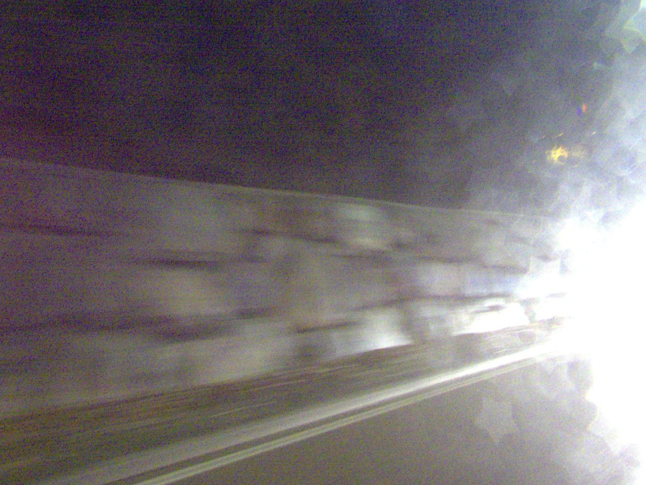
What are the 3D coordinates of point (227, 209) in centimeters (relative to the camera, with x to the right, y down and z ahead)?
(-107, -35, 554)

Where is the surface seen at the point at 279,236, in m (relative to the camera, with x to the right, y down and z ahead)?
(-0.53, -0.07, 6.06)

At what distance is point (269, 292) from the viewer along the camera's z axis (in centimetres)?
588

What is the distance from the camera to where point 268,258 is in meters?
6.00

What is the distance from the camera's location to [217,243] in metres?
5.39

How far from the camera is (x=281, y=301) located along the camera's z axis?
19.3 feet

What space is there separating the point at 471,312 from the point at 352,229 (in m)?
3.03

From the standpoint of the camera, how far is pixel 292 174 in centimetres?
1102

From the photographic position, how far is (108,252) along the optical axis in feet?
14.9

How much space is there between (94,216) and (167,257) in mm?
786

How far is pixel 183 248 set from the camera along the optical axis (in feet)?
16.7

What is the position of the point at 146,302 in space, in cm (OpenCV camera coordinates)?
(-169, 56, 471)

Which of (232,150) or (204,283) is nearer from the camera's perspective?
(204,283)

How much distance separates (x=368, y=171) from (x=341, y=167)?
1.05 meters

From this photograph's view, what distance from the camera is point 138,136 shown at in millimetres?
8810

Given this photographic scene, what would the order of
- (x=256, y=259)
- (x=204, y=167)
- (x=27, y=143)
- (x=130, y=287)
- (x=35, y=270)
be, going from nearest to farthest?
(x=35, y=270)
(x=130, y=287)
(x=256, y=259)
(x=27, y=143)
(x=204, y=167)

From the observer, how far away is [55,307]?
420 cm

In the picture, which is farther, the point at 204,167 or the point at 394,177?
the point at 394,177

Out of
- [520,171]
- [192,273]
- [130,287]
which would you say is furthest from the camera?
[520,171]

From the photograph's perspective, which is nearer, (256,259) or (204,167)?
(256,259)

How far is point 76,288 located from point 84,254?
1.02 feet

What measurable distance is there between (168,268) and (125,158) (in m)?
4.03

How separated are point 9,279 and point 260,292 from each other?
255 centimetres
